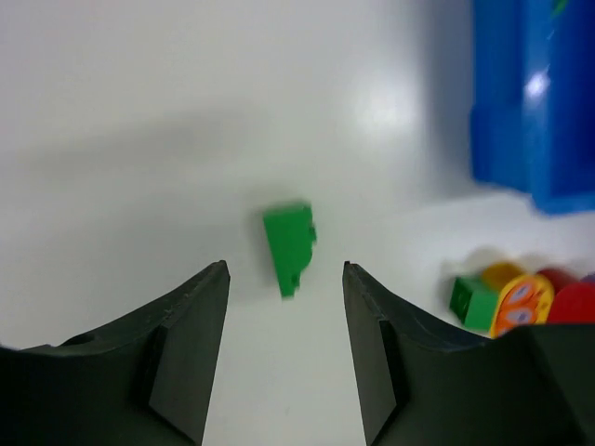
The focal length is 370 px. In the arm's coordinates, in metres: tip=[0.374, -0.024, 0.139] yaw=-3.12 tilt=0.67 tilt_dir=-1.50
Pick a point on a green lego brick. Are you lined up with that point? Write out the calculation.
Green lego brick: at (290, 229)
Where the gripper would land if lowered straight down: (295, 220)
Error right in the picture ~ -0.004 m
Error up in the picture ~ -0.007 m
Picture right, in the arm's axes = (cos(yaw), sin(yaw)) = (cos(-3.12), sin(-3.12)) = (-1.000, -0.022)
Picture up, in the arm's axes = (-sin(yaw), cos(yaw)) = (0.022, -1.000)
Move = error right * picture right + error up * picture up = -0.004 * (-1.000, -0.022) + (-0.007) * (0.022, -1.000) = (0.004, 0.007) m
New position = tip + move = (0.374, -0.024) + (0.004, 0.007) = (0.378, -0.017) m
Length of the move = sqrt(0.004**2 + 0.007**2) = 0.008 m
Lined up (within 0.02 m)? 0.008 < 0.02, so yes
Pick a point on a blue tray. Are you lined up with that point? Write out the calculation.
Blue tray: at (532, 115)
Where the gripper would land if lowered straight down: (295, 220)
Error right in the picture ~ 0.118 m
Error up in the picture ~ 0.063 m
Picture right, in the arm's axes = (cos(yaw), sin(yaw)) = (cos(-3.12), sin(-3.12)) = (-1.000, -0.022)
Picture up, in the arm's axes = (-sin(yaw), cos(yaw)) = (0.022, -1.000)
Move = error right * picture right + error up * picture up = 0.118 * (-1.000, -0.022) + 0.063 * (0.022, -1.000) = (-0.117, -0.066) m
New position = tip + move = (0.374, -0.024) + (-0.117, -0.066) = (0.257, -0.090) m
Length of the move = sqrt((-0.117)**2 + (-0.066)**2) = 0.134 m
Lined up (within 0.02 m)? 0.134 >= 0.02, so no
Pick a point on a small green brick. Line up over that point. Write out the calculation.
Small green brick: at (474, 302)
Where the gripper would land if lowered straight down: (295, 220)
Error right in the picture ~ 0.127 m
Error up in the picture ~ -0.061 m
Picture right, in the arm's axes = (cos(yaw), sin(yaw)) = (cos(-3.12), sin(-3.12)) = (-1.000, -0.022)
Picture up, in the arm's axes = (-sin(yaw), cos(yaw)) = (0.022, -1.000)
Move = error right * picture right + error up * picture up = 0.127 * (-1.000, -0.022) + (-0.061) * (0.022, -1.000) = (-0.128, 0.058) m
New position = tip + move = (0.374, -0.024) + (-0.128, 0.058) = (0.246, 0.034) m
Length of the move = sqrt((-0.128)**2 + 0.058**2) = 0.141 m
Lined up already (within 0.02 m)? 0.141 >= 0.02, so no
